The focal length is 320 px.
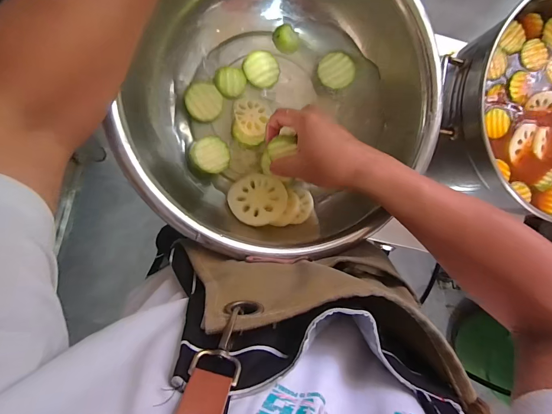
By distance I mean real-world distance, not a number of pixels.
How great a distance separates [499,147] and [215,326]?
57.1cm

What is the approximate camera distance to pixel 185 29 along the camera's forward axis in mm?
385

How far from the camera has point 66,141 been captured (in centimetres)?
24.2

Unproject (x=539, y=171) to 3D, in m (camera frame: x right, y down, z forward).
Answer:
(0.462, -0.063, 0.559)

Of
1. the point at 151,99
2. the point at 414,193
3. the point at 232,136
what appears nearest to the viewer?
the point at 414,193

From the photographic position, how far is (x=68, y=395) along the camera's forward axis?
142 mm

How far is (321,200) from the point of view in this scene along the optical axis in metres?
0.456

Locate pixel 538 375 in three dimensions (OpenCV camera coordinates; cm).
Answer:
(20.9, 13.4, 25.3)

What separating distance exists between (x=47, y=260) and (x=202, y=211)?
0.251 m

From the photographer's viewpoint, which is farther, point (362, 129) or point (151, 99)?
point (362, 129)

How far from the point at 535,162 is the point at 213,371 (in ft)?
2.093

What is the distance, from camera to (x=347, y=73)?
0.443 m

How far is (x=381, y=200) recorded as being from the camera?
322mm

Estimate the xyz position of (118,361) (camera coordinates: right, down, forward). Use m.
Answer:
(-0.084, 0.082, 0.170)

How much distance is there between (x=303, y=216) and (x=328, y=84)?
189 millimetres

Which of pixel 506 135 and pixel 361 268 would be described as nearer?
pixel 361 268

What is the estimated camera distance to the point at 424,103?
15.11 inches

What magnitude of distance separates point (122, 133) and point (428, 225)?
305 mm

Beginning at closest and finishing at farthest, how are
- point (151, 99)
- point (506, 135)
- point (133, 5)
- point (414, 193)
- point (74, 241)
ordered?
point (133, 5), point (414, 193), point (151, 99), point (506, 135), point (74, 241)

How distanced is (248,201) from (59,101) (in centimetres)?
23.2

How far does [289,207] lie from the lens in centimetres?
41.7

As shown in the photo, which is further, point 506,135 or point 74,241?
point 74,241

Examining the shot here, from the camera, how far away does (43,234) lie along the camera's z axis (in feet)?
0.588
